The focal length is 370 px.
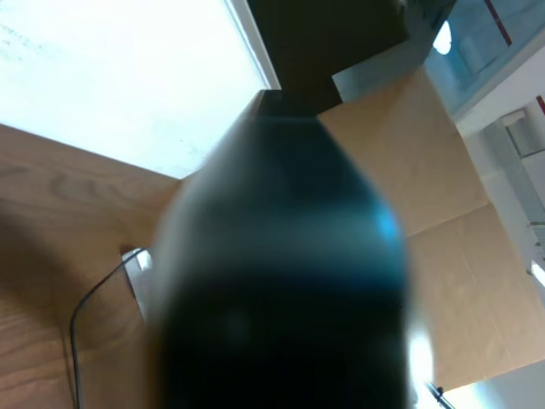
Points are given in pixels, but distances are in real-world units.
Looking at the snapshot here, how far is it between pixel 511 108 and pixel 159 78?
9.238 ft

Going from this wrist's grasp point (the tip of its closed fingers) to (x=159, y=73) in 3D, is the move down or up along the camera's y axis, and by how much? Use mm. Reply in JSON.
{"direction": "up", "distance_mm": 238}

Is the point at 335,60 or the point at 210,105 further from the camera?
the point at 335,60

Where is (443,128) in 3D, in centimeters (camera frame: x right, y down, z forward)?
(46.2, -20.4, 98.2)

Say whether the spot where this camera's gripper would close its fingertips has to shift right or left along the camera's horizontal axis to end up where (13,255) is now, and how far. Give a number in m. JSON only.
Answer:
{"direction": "left", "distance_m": 0.318}

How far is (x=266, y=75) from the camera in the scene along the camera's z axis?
740mm

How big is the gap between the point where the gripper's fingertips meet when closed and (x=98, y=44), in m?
0.488

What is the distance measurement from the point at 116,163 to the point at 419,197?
759mm

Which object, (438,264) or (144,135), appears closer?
(144,135)

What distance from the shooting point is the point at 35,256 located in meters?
0.488

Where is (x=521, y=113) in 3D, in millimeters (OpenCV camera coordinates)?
(2111, -775, 3044)

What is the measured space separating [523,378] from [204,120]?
11.447ft

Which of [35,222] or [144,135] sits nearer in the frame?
[35,222]

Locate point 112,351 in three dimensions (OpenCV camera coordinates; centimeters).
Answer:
(-23.7, 21.9, 55.0)

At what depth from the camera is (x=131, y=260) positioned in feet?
2.176

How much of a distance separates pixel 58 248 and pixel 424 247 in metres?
0.837

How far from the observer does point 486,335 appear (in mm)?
931

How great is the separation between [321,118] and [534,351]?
2.698 feet

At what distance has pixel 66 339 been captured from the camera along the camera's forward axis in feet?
1.567

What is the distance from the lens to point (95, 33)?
44.3cm

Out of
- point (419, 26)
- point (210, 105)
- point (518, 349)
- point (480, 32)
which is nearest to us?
point (210, 105)

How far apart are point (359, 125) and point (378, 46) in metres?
0.243

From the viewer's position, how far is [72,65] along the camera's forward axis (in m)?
0.477

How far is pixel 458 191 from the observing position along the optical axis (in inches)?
38.02

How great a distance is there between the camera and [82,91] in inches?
21.14

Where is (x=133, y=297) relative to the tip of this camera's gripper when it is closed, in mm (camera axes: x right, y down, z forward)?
(-248, 130, 564)

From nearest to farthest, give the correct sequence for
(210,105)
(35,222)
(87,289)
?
(35,222) < (87,289) < (210,105)
